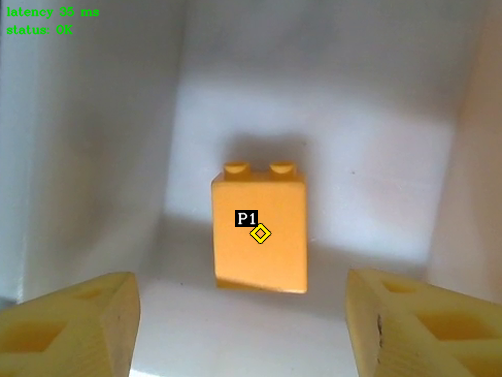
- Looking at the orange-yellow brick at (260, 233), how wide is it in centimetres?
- 3.2 cm
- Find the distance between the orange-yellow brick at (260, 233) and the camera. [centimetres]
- 13.4 cm
